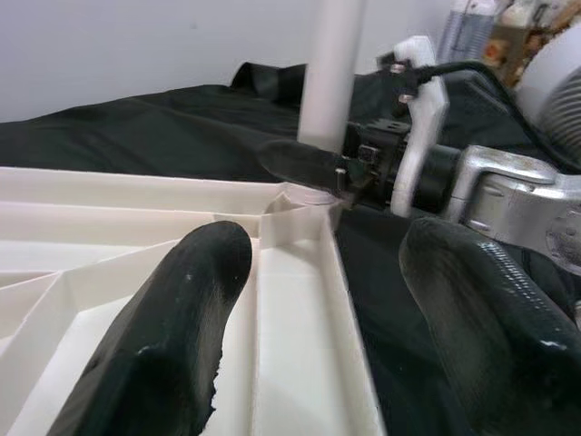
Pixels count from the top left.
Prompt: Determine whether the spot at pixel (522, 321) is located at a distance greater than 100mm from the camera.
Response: no

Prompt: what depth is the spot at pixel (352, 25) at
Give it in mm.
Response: I'd estimate 256mm.

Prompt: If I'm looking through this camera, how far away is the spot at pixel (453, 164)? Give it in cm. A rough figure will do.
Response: Roughly 24cm.

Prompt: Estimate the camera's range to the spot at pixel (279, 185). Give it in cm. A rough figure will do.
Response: About 30cm from the camera.

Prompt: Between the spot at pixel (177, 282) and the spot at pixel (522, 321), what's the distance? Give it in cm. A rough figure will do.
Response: They're about 6cm apart.

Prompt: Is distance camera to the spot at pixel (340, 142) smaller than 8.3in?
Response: no

